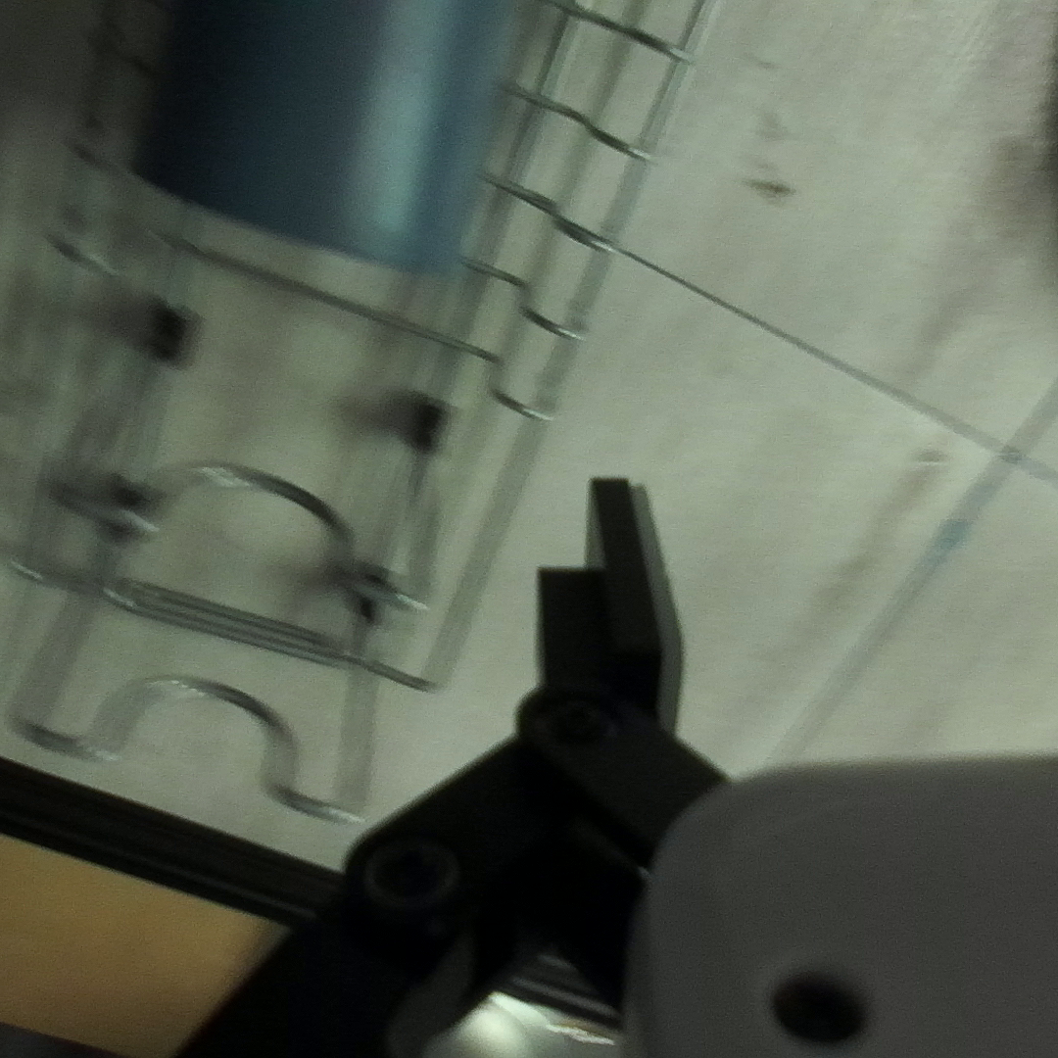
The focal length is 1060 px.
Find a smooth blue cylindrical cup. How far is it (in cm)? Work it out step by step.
Pixel: (323, 104)
Edges: (162, 75), (487, 140)
Apparent size = √((487 - 162)² + (140 - 75)²) = 331 px
Actual size ≈ 8.0 cm
Distance from the camera = focal length · actual size / apparent size = 1060 · 8.0 / 331 = 25.6 cm
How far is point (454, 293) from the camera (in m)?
0.351
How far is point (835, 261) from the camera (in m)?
0.350
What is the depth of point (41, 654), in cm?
41.1
